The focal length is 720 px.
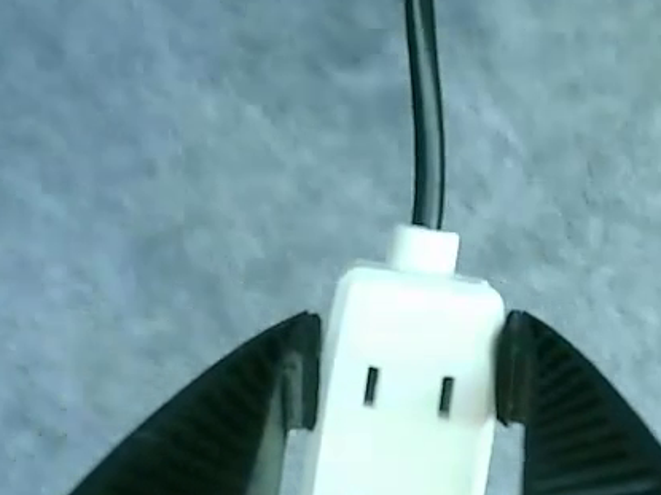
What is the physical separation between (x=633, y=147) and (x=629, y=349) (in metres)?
0.061

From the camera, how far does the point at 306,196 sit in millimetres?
185

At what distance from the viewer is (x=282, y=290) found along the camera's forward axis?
0.198 m

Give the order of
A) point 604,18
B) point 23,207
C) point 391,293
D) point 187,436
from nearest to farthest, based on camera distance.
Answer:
point 187,436, point 391,293, point 604,18, point 23,207

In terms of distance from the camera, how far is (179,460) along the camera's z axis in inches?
3.70

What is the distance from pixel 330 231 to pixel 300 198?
0.040 feet

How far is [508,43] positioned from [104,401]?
0.153 m

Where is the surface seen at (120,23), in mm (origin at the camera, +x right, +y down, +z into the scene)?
(-48, -52, 168)

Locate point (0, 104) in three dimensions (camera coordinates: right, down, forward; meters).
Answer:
(-0.079, -0.035, 0.179)

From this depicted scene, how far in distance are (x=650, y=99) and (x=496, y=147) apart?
0.038m

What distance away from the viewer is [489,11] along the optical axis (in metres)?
0.159

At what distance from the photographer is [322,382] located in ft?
0.403

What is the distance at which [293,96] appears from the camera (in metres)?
0.172

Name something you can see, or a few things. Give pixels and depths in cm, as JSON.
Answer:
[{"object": "white outlet socket", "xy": [403, 444], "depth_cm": 12.1}]

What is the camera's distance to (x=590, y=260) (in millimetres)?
187

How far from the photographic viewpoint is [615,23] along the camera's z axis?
6.21 inches

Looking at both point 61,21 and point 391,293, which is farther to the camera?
point 61,21

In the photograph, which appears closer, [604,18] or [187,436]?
[187,436]
